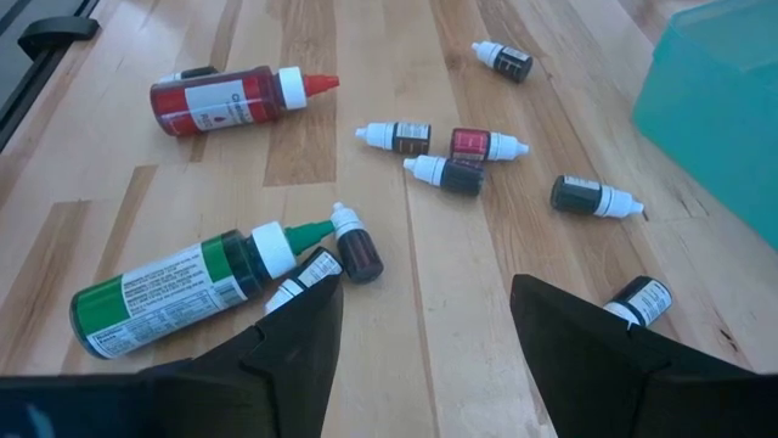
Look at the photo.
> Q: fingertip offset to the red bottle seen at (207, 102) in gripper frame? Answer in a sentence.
Getting the fingertips onto the red bottle seen at (207, 102) requires moving 13.0 cm left, 3.8 cm up and 16.9 cm forward.
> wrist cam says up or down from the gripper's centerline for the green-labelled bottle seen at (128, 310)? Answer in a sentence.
Pointing the TCP at the green-labelled bottle seen at (128, 310) means moving it in the image down.
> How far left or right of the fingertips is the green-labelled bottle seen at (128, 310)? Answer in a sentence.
The left-right offset of the green-labelled bottle seen at (128, 310) with respect to the end effector is 12.6 cm left.
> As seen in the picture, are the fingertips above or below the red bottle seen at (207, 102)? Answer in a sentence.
The fingertips appear below the red bottle seen at (207, 102) in the picture.
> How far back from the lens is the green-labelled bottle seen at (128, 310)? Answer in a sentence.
Seen from the camera, the green-labelled bottle seen at (128, 310) lies at a depth of 17.2 cm.
